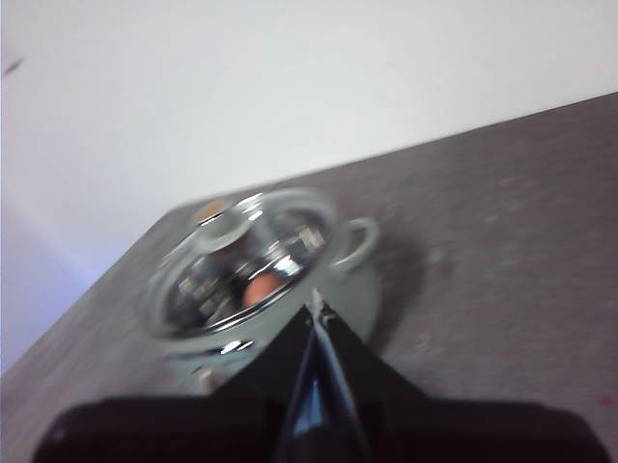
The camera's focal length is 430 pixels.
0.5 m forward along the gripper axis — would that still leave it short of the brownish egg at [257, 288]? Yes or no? no
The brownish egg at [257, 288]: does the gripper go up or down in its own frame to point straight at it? down
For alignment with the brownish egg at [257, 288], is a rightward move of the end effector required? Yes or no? no
